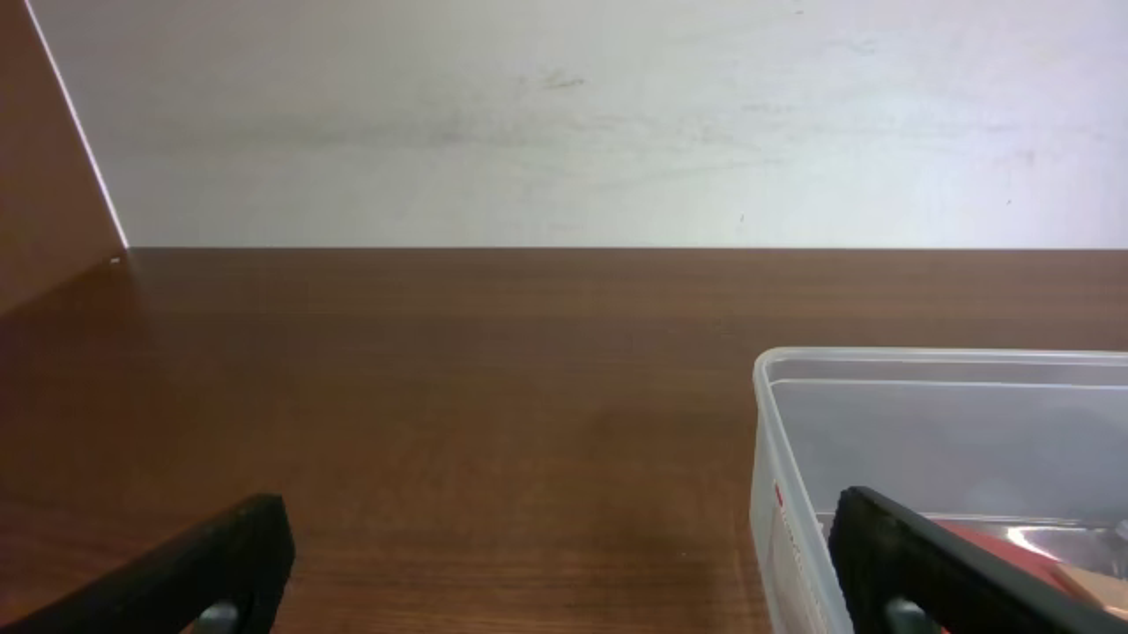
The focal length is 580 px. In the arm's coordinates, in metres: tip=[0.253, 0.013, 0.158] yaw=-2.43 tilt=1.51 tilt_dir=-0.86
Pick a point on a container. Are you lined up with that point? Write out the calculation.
Container: at (980, 432)
Where the gripper would land, going straight down: below the image
Offset right in the image ≈ 0.197 m
Offset up in the image ≈ 0.143 m
Image right, in the arm's axes = (cos(yaw), sin(yaw)) = (cos(-2.43), sin(-2.43)) = (-0.757, -0.653)
Image up, in the arm's axes = (-sin(yaw), cos(yaw)) = (0.653, -0.757)
Move = offset right × image right + offset up × image up = 0.197 × (-0.757, -0.653) + 0.143 × (0.653, -0.757) = (-0.056, -0.237) m
New position = tip + move = (0.253, 0.013) + (-0.056, -0.237) = (0.197, -0.224) m
Length of the move = √((-0.056)² + (-0.237)²) = 0.244 m
Lined up (within 0.02 m)? 0.244 ≥ 0.02, so no
